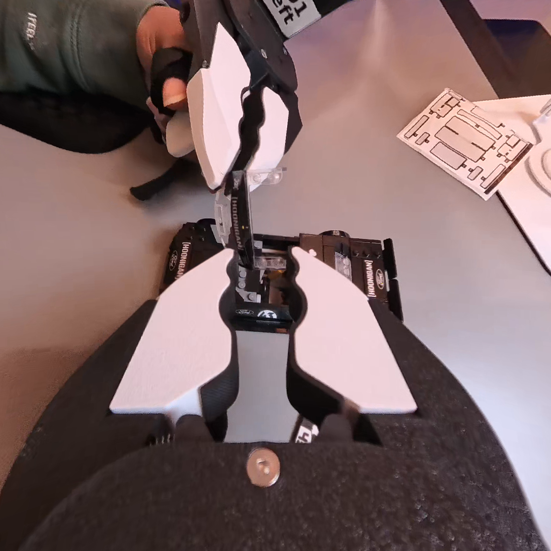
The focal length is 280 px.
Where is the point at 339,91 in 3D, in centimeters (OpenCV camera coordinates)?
(6.9, -20.6, 31.5)

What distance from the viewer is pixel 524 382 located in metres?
0.21

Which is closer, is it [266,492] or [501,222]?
[266,492]

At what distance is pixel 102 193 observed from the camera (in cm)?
23.3

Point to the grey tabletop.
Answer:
(436, 352)

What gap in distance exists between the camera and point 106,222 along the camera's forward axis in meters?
0.22

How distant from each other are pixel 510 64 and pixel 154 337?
0.53m

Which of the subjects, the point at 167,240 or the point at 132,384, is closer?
the point at 132,384

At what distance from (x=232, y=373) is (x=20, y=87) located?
33.2 cm

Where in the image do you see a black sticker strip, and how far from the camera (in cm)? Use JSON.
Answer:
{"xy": [241, 215], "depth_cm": 12.8}

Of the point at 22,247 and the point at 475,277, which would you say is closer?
the point at 22,247

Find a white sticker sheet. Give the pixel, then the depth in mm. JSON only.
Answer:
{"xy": [463, 141], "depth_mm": 288}

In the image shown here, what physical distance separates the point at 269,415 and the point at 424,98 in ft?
1.21

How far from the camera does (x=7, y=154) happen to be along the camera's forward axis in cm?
23.7

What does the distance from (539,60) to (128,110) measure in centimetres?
51.0

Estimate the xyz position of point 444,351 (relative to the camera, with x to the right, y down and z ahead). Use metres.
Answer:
(0.123, 0.056, 0.215)

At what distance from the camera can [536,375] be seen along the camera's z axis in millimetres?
216

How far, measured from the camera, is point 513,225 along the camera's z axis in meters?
0.27

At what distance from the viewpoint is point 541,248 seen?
0.840 ft

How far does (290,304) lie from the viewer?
10.9cm
